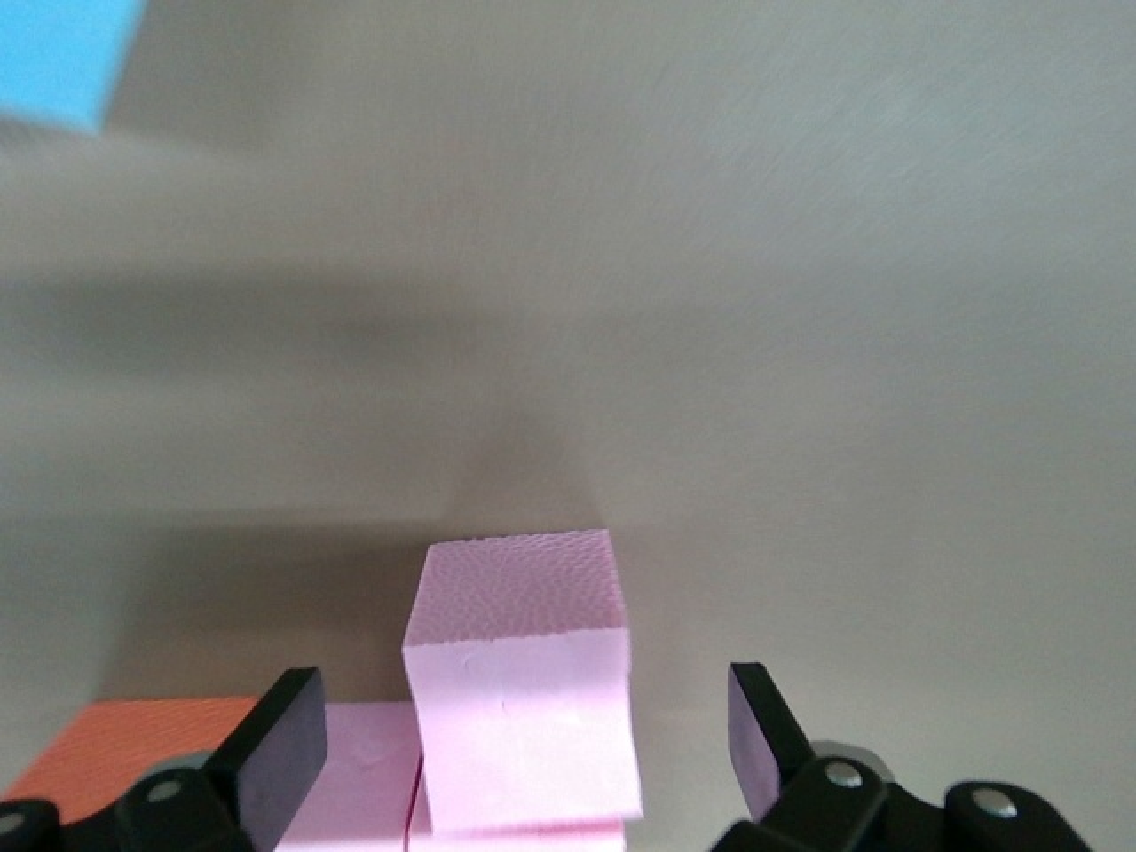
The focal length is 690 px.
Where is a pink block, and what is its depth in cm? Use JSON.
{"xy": [519, 646], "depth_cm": 17.0}
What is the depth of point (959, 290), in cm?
21.6
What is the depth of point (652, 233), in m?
0.205
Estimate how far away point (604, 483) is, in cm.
22.7
